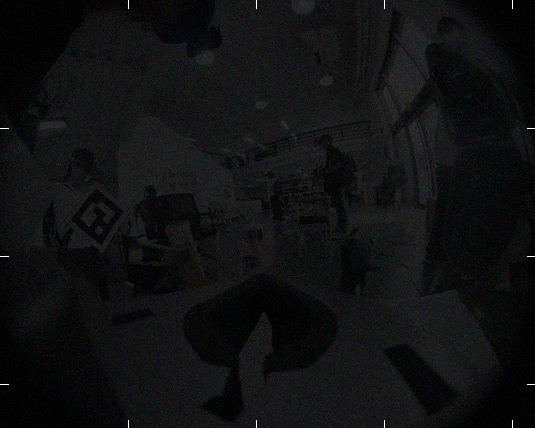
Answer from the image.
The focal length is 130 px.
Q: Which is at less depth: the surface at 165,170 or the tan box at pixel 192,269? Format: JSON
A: {"value": "tan box at pixel 192,269"}
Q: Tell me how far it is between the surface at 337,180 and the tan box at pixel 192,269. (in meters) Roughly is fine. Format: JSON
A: {"value_m": 1.9}
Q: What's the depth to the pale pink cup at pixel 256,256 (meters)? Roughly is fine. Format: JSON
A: {"value_m": 0.2}
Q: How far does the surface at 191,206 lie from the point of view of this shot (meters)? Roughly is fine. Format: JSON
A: {"value_m": 1.7}
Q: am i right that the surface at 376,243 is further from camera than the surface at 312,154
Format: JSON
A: {"value": false}
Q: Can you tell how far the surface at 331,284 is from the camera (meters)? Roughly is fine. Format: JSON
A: {"value_m": 0.9}
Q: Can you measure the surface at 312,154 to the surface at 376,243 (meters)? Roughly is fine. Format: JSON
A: {"value_m": 4.8}
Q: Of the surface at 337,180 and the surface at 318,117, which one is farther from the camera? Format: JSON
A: {"value": "surface at 318,117"}
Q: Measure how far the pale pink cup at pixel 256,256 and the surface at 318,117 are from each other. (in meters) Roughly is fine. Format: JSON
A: {"value_m": 6.9}
